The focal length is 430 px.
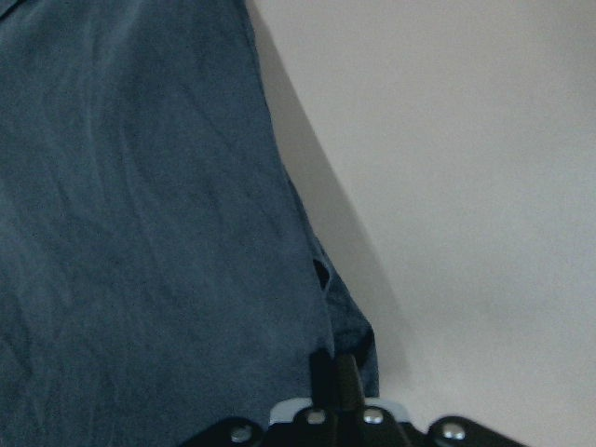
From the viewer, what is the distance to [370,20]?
0.720ft

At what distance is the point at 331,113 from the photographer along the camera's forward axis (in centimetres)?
21.5

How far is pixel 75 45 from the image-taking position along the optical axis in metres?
0.23

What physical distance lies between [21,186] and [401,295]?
204 mm

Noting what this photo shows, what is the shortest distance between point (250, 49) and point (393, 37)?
0.236 feet

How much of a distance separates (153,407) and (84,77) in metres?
0.17

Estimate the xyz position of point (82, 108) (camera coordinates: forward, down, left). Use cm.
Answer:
(22.7, -6.0, 11.4)

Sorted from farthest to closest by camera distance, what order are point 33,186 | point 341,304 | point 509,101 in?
point 33,186, point 509,101, point 341,304

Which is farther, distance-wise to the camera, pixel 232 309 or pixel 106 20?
pixel 106 20

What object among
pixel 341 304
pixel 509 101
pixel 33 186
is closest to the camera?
pixel 341 304

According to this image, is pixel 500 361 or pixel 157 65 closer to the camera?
pixel 500 361

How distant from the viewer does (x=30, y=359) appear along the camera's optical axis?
0.21 m

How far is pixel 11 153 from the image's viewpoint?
0.766 feet

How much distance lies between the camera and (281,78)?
8.80 inches

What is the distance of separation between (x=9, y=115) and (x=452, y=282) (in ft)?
0.82

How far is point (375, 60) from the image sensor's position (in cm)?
21.5

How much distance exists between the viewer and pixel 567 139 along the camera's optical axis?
191 millimetres

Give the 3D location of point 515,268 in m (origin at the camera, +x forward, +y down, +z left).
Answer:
(0.189, 0.020, -0.095)

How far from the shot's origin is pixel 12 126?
237mm

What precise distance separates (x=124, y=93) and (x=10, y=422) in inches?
6.71

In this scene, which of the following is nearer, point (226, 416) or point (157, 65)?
point (226, 416)

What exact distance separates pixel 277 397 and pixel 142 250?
9.3cm

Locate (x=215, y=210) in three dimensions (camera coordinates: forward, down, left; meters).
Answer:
(0.202, -0.005, 0.039)
